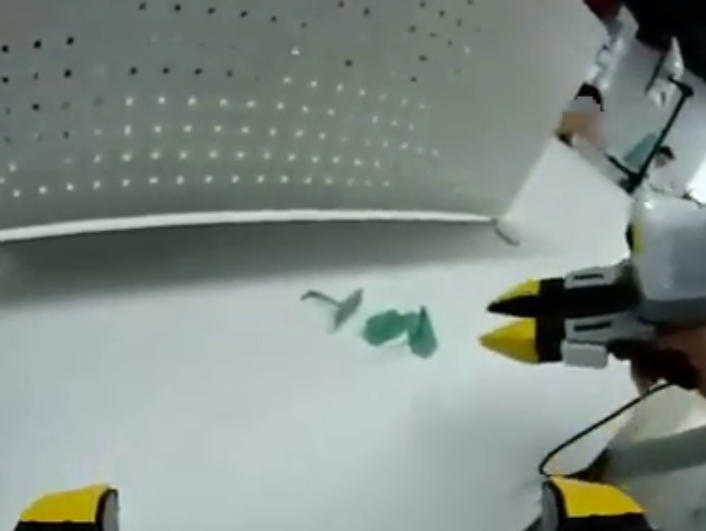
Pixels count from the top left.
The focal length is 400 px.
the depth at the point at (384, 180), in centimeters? 45.6cm
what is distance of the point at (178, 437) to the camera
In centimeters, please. 21.9cm
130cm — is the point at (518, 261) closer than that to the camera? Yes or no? yes
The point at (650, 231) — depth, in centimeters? 19.0cm
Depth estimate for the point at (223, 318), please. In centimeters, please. 30.4cm
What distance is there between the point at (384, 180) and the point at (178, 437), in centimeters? 34.6cm
